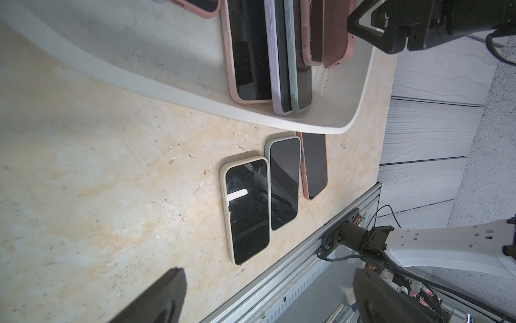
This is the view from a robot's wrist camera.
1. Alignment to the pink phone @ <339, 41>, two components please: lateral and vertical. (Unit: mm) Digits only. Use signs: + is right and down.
(93, -121)
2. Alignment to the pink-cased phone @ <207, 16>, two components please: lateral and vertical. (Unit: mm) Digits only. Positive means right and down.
(-54, -133)
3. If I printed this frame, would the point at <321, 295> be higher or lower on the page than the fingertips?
Lower.
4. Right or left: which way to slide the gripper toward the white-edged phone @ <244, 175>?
left
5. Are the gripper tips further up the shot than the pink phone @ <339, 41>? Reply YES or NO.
NO.
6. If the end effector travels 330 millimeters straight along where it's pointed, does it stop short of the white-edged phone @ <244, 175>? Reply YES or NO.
NO.
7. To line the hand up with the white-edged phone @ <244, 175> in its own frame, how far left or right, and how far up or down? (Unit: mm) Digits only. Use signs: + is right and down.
(-25, 28)
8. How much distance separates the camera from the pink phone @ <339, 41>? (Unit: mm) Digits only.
221
